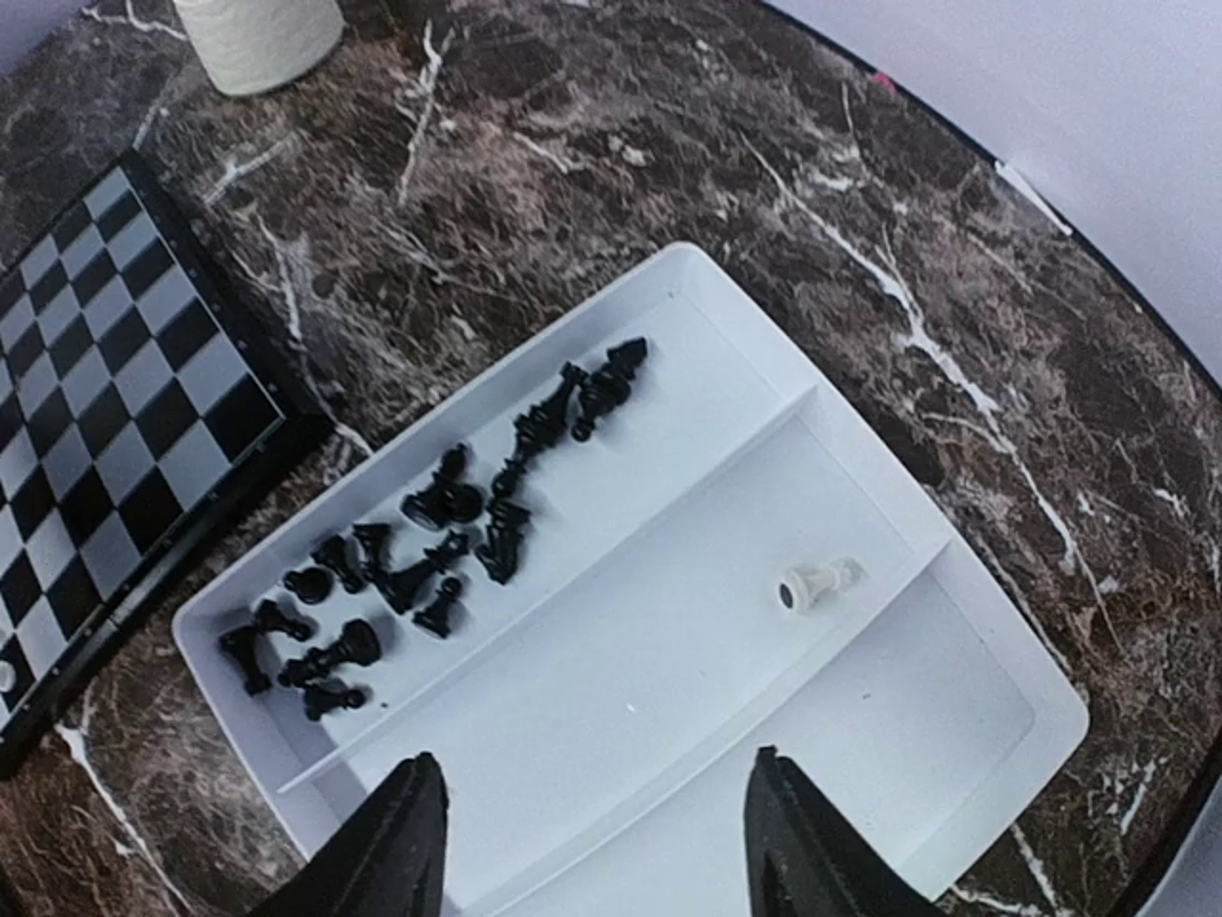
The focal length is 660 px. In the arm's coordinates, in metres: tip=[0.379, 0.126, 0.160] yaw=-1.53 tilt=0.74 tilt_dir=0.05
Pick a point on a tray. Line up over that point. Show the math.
Tray: at (608, 688)
Spot straight below the gripper: (602, 709)
Error right in the image ≈ 0.002 m
Error up in the image ≈ 0.008 m
Image right, in the arm's axes = (cos(yaw), sin(yaw)) = (cos(-1.53), sin(-1.53)) = (0.041, -0.999)
Image up, in the arm's axes = (-sin(yaw), cos(yaw)) = (0.999, 0.041)
Move = error right × image right + error up × image up = 0.002 × (0.041, -0.999) + 0.008 × (0.999, 0.041) = (0.008, -0.002) m
Target = tip + move = (0.379, 0.126) + (0.008, -0.002) = (0.387, 0.124) m
Distance to move = √(0.008² + (-0.002)²) = 0.008 m
Already lined up (within 0.02 m)? 0.008 < 0.02, so yes
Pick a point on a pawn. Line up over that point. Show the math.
Pawn: at (434, 616)
Spot straight below the gripper: (602, 709)
Error right in the image ≈ -0.064 m
Error up in the image ≈ 0.035 m
Image right, in the arm's axes = (cos(yaw), sin(yaw)) = (cos(-1.53), sin(-1.53)) = (0.041, -0.999)
Image up, in the arm's axes = (-sin(yaw), cos(yaw)) = (0.999, 0.041)
Move = error right × image right + error up × image up = -0.064 × (0.041, -0.999) + 0.035 × (0.999, 0.041) = (0.032, 0.065) m
Target = tip + move = (0.379, 0.126) + (0.032, 0.065) = (0.411, 0.191) m
Distance to move = √(0.032² + 0.065²) = 0.072 m
Already lined up (within 0.02 m)? 0.072 ≥ 0.02, so no
